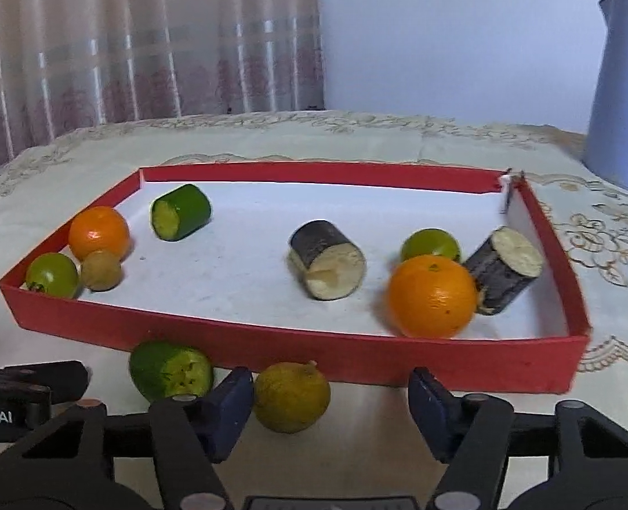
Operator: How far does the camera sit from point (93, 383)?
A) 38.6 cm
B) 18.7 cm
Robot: B) 18.7 cm
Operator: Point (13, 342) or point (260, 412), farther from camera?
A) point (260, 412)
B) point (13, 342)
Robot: B) point (13, 342)
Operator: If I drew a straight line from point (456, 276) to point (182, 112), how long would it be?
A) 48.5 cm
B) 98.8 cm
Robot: B) 98.8 cm
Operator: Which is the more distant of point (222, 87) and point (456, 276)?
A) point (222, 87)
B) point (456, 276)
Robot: A) point (222, 87)
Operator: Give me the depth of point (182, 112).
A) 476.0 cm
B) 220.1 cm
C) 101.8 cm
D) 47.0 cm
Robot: C) 101.8 cm
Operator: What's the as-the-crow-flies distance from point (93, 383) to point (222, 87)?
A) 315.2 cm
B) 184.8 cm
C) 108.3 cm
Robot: C) 108.3 cm
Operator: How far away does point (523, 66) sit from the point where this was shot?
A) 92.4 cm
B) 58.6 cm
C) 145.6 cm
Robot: A) 92.4 cm
